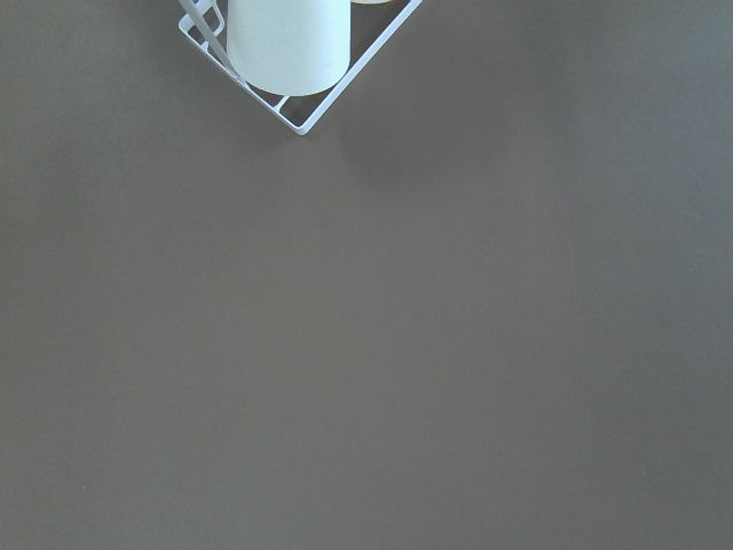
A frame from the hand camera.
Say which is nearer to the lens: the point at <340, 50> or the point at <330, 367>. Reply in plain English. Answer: In the comparison between the point at <340, 50> and the point at <330, 367>, the closer to the camera is the point at <340, 50>.
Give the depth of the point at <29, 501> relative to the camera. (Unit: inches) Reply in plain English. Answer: From where the picture was taken, the point at <29, 501> is about 16.0in away.
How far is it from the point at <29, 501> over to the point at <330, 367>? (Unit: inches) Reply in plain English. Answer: The distance separating the point at <29, 501> and the point at <330, 367> is roughly 10.1in.
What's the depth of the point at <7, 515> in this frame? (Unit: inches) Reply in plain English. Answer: The photo places the point at <7, 515> at a depth of 16.1in.
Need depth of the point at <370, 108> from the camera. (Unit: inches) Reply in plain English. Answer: Measured from the camera, the point at <370, 108> is 16.1in away.
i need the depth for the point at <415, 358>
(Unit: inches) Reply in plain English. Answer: Measured from the camera, the point at <415, 358> is 15.5in away.
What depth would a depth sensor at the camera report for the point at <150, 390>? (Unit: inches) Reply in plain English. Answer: Measured from the camera, the point at <150, 390> is 16.0in away.
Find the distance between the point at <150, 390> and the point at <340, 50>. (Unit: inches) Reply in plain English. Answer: Measured in 3D, the distance from the point at <150, 390> to the point at <340, 50> is 11.1in.
